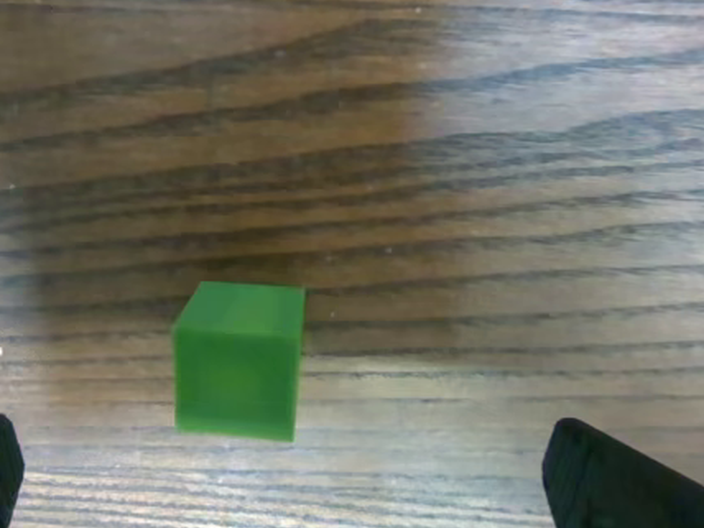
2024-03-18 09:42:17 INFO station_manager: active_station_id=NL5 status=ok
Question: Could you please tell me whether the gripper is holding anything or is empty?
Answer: The gripper is empty, with nothing held between its fingers.

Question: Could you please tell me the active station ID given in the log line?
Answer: The active station ID in the log line is NL5.

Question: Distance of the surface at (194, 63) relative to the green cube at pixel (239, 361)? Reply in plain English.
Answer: ~6.3 cm

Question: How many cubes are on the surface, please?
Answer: There is one cube on the surface.

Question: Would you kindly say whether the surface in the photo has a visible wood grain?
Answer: Yes, the surface has a clearly visible wood grain.

